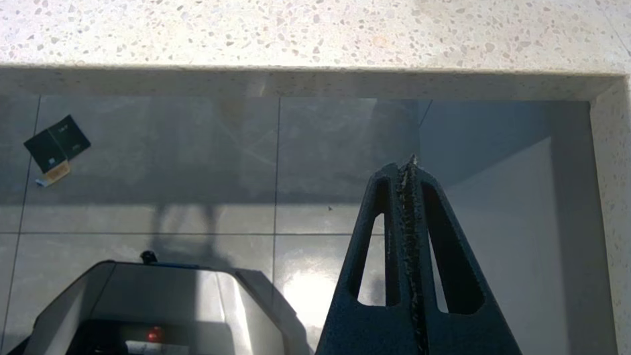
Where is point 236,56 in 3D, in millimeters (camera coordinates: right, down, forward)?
(-41, -63, 236)

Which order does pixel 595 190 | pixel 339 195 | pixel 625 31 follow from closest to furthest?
pixel 625 31 → pixel 595 190 → pixel 339 195

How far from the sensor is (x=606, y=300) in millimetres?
244

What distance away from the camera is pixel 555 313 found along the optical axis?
341 mm

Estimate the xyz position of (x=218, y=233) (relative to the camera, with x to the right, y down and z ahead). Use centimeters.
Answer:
(-22.8, 13.3, 105.9)

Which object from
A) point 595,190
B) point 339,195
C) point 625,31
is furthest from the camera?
point 339,195

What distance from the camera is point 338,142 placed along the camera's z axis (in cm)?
110.2

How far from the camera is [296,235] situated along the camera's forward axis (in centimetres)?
104.6

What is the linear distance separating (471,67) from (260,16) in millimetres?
116

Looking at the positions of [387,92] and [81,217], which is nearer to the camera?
[387,92]

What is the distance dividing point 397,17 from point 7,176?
1.198 meters

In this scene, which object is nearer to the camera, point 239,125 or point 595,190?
point 595,190

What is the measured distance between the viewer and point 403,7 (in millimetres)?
237

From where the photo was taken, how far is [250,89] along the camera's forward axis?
248mm

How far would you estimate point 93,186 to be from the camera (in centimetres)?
110.8

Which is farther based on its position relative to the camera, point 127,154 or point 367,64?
point 127,154

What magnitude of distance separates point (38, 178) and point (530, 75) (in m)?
1.198

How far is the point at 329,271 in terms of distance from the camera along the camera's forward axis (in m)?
1.020

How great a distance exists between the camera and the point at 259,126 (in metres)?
1.128

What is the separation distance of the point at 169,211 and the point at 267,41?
0.916 metres

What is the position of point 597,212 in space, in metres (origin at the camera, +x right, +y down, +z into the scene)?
(0.197, 0.024, 0.282)

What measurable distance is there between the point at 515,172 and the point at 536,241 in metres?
0.086

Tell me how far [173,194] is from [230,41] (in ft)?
2.985
